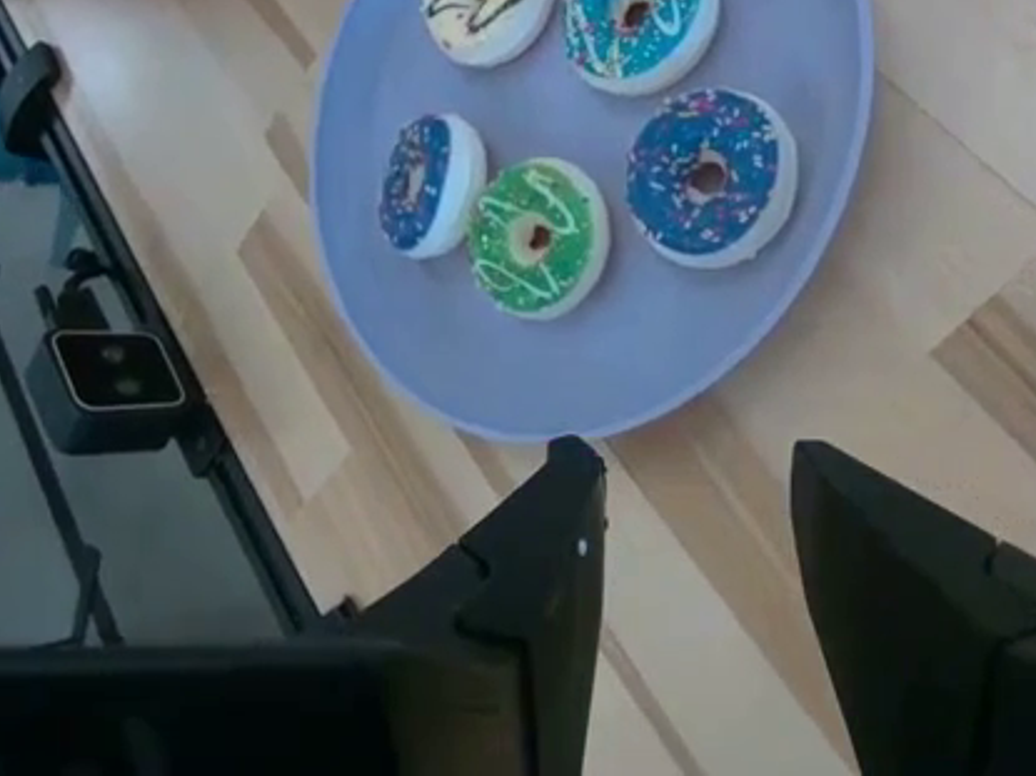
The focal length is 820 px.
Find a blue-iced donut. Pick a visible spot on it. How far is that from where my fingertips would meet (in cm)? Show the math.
Where the fingertips would meet: at (702, 467), depth ≈ 10.9 cm
Blue-iced donut: at (710, 193), depth ≈ 22.4 cm
Ahead = object depth - fingertip depth = 22.4 - 10.9 = 11.5 cm
Right of the fingertips ≈ 1.3 cm
Down from the fingertips ≈ -5.6 cm
Total distance = √(ahead² + right² + down²) = √(11.5² + 1.3² + (-5.6)²) = 12.9 cm
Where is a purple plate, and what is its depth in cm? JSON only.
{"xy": [582, 375], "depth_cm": 24.1}
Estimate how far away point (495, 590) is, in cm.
6.6
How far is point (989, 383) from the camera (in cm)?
20.0
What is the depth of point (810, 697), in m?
0.216
